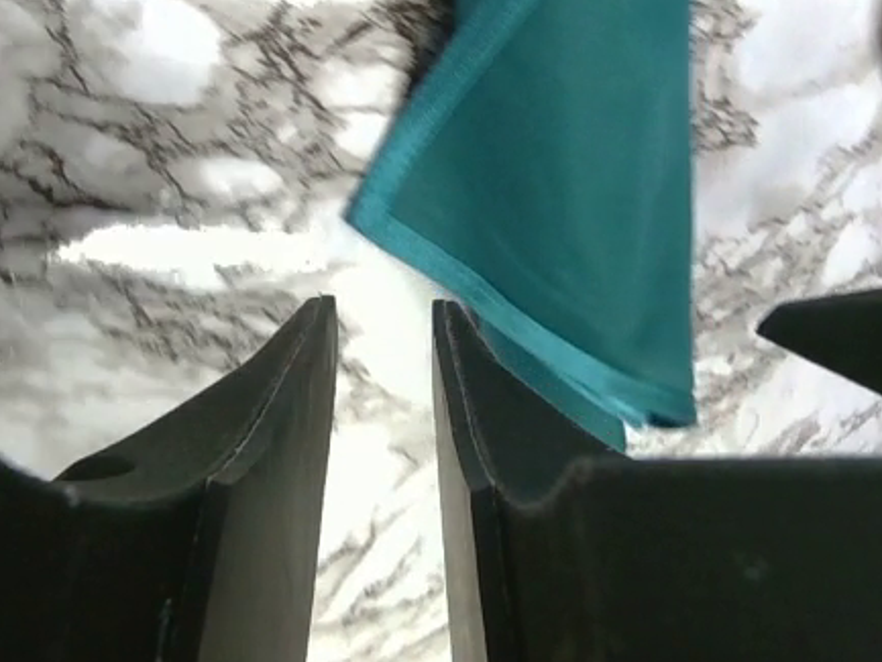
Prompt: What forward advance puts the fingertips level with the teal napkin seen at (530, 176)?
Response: About 4.7 cm along the axis.

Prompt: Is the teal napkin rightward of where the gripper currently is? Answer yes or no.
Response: Yes

